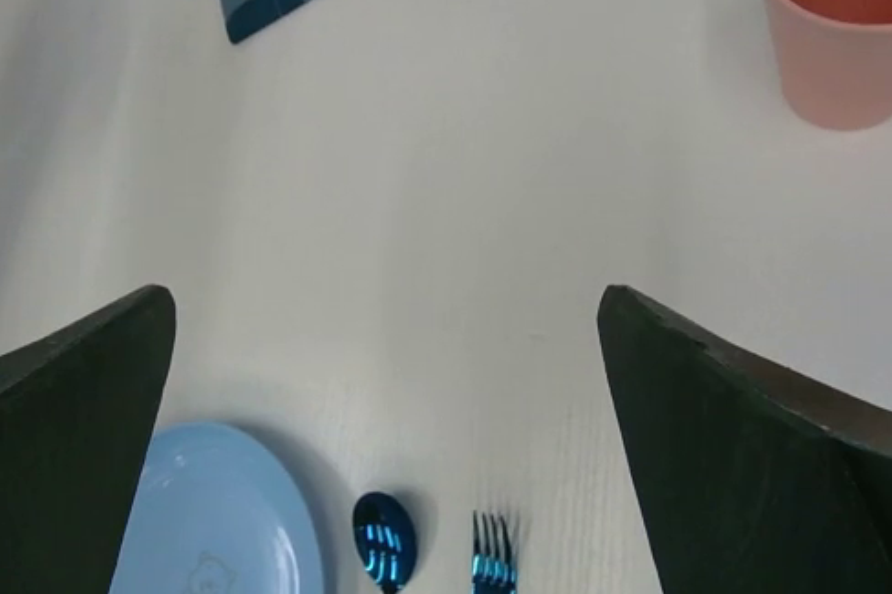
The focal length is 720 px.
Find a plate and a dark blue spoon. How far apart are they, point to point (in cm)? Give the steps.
Plate: at (222, 552), depth ≈ 44.1 cm
Dark blue spoon: at (384, 527), depth ≈ 38.4 cm
Offset across the image ≈ 11.1 cm
Depth offset = 44.1 - 38.4 = 5.7 cm
Distance = √(offset across the image² + depth offset²) = √(11.1² + 5.7²) = 12.5 cm
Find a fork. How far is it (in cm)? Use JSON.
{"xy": [494, 554], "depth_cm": 37.5}
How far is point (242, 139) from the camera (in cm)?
53.9
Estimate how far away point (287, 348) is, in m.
0.47
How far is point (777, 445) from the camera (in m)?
0.08
